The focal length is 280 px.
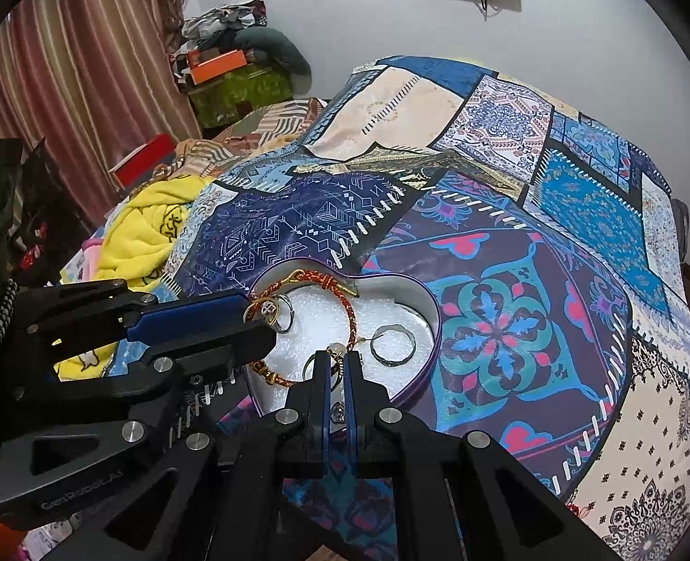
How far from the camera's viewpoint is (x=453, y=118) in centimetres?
41.9

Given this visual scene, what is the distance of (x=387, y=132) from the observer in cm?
40.9

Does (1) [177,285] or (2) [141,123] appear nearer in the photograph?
(1) [177,285]

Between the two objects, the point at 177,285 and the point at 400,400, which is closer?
the point at 400,400

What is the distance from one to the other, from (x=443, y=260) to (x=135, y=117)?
183.2 centimetres

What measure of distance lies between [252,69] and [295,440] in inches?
63.36

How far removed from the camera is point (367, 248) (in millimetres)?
185

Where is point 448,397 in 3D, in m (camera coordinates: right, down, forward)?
(0.055, 0.060, 0.132)

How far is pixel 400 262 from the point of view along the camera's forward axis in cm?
17.5

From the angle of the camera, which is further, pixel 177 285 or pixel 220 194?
pixel 220 194

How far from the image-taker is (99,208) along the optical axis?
1104 millimetres

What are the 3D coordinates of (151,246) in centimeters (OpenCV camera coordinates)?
(-29.0, -5.4, 35.5)

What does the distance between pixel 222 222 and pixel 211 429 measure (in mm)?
201

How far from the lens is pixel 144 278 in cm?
33.8

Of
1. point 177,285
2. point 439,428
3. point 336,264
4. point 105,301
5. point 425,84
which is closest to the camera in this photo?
point 105,301

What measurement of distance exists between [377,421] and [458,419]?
0.249 feet

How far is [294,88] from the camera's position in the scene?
1.424m

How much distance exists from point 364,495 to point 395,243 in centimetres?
14.8

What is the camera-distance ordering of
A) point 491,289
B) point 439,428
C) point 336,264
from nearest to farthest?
1. point 439,428
2. point 491,289
3. point 336,264

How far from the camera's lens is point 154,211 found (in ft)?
1.214

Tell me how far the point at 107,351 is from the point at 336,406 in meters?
0.387

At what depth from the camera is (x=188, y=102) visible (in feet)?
4.093

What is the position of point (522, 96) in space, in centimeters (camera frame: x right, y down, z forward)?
(36.7, -37.8, 40.4)
